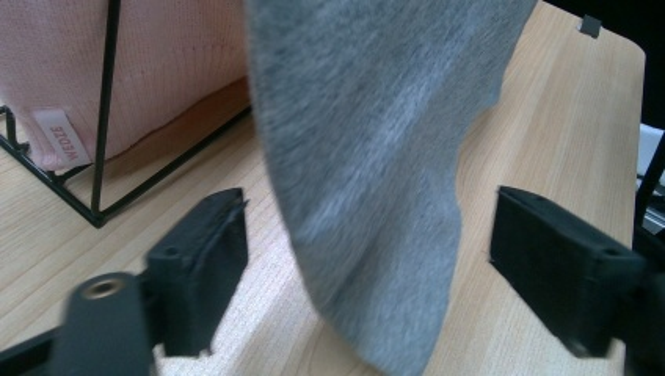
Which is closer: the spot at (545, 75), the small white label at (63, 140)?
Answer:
small white label at (63, 140)
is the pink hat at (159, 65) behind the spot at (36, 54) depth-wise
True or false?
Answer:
true
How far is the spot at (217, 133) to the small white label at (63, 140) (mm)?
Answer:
79
